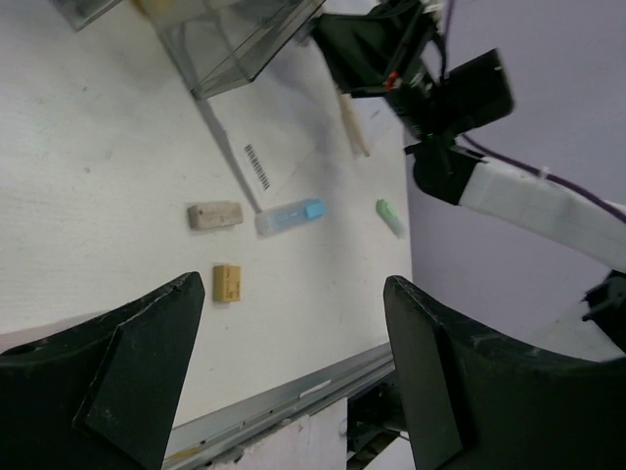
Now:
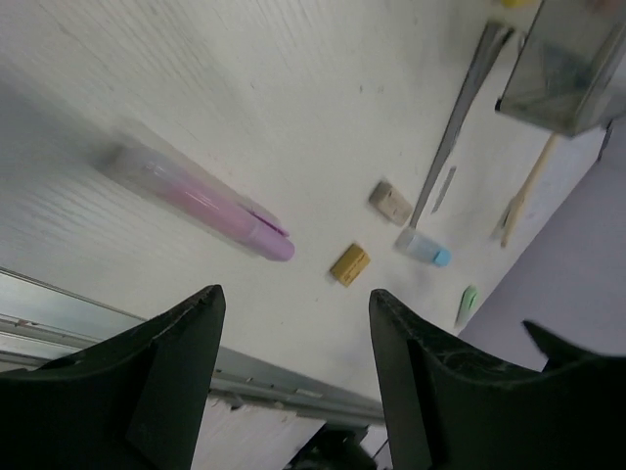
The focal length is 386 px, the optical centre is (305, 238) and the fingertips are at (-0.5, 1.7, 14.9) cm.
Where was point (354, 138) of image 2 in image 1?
[122, 204]
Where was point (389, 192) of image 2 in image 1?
[199, 211]
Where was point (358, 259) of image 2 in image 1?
[226, 275]
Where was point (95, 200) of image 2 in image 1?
out of view
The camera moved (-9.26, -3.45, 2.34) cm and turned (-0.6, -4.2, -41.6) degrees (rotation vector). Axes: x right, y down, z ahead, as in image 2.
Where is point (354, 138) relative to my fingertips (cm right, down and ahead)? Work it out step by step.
Match in image 1: (122, 204)
Lens distortion: small
Corrected for the turn = (122, 204) rotated by (0.6, 4.2, 41.6) degrees = (220, 101)
Shift in x = 220 - 354 = -134 px
Pixels from centre = 220 - 305 = -85 px
Depth = (focal length * move right - pixels from centre * move ahead) / shift = (386 * (-9.26) - (-85) * 2.34) / (-134) = (-3574.36 - (-198.9)) / (-134) = -3375.46 / (-134) = 25.2 cm
Right of the camera = (x - centre x) * depth / focal length = (354 - 305) * 25.2 / 386 = 3.2 cm
Down from the camera = (y - centre y) * depth / focal length = (138 - 238) * 25.2 / 386 = -6.5 cm
Offset = (right, down, depth) - fingertips = (3.2, -6.5, 25.2) - (-0.5, 1.7, 14.9) = (3.7, -8.2, 10.3) cm
Between the fingers? no
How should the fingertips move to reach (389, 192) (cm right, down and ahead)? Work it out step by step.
Match in image 1: (199, 211)
Lens distortion: small
Corrected for the turn = (199, 211) rotated by (0.6, 4.2, 41.6) degrees = (272, 155)
Shift in x = 272 - 389 = -117 px
Pixels from centre = 272 - 305 = -33 px
Depth = (focal length * move right - pixels from centre * move ahead) / shift = (386 * (-9.26) - (-33) * 2.34) / (-117) = (-3574.36 - (-77.22)) / (-117) = -3497.14 / (-117) = 29.9 cm
Right of the camera = (x - centre x) * depth / focal length = (389 - 305) * 29.9 / 386 = 6.5 cm
Down from the camera = (y - centre y) * depth / focal length = (192 - 238) * 29.9 / 386 = -3.6 cm
Offset = (right, down, depth) - fingertips = (6.5, -3.6, 29.9) - (-0.5, 1.7, 14.9) = (7.0, -5.3, 15.0) cm
Between the fingers? no
